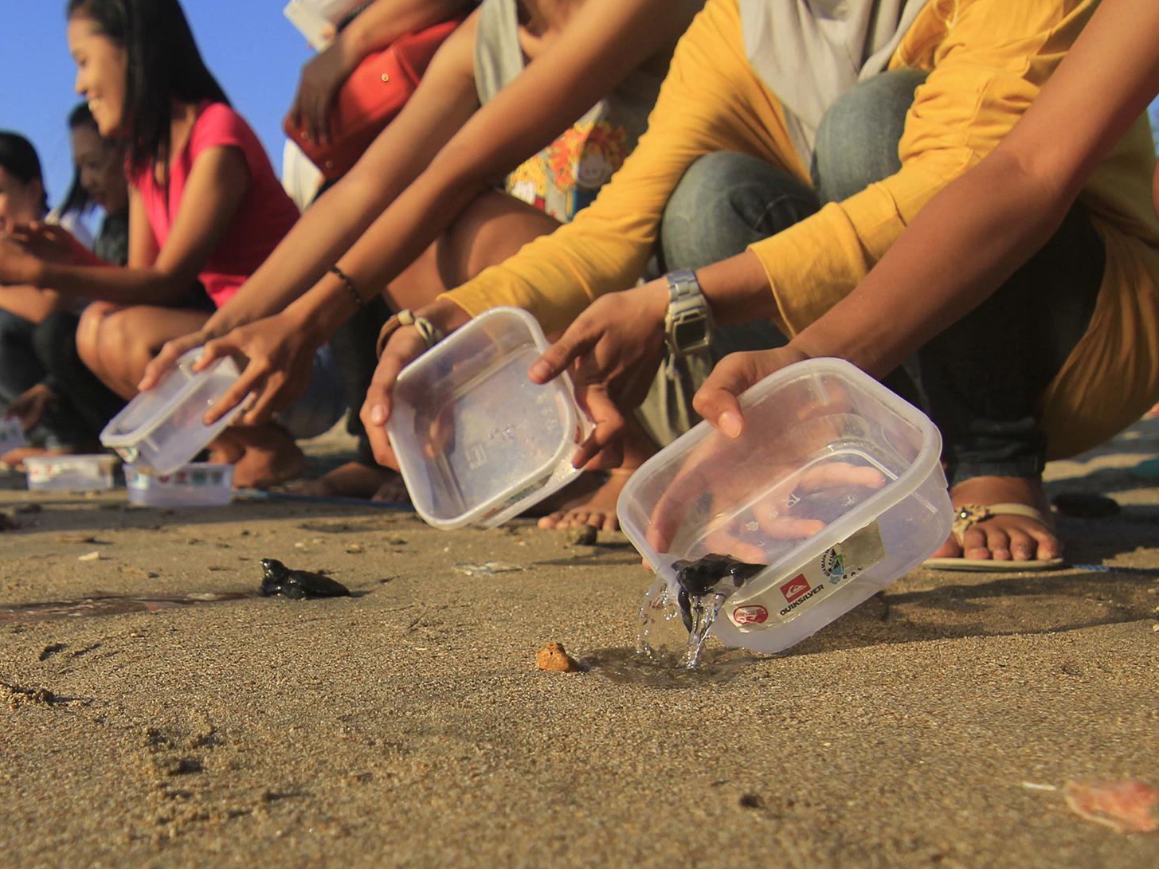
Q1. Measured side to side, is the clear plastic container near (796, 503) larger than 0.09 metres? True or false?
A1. true

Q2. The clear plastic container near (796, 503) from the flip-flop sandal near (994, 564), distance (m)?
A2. 0.193 metres

